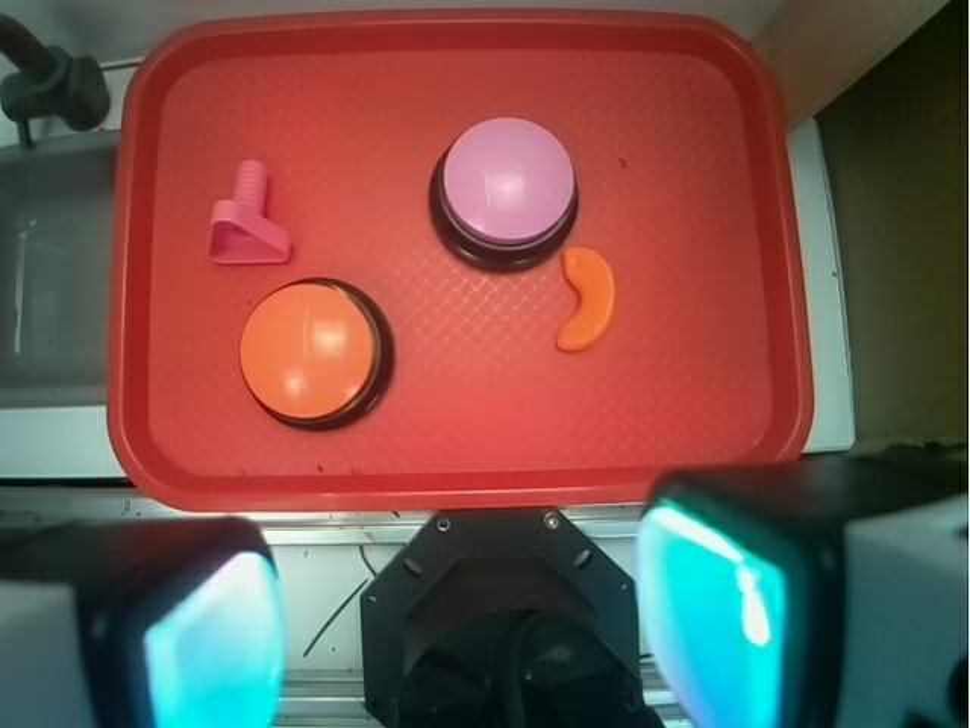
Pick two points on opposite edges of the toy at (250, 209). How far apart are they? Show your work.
Real span: about 6.0 cm
Endpoints: (250, 160), (250, 263)
Apparent span = 263 - 160 = 103 px
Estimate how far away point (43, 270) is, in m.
0.298
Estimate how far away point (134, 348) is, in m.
0.282
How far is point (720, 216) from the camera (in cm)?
30.4
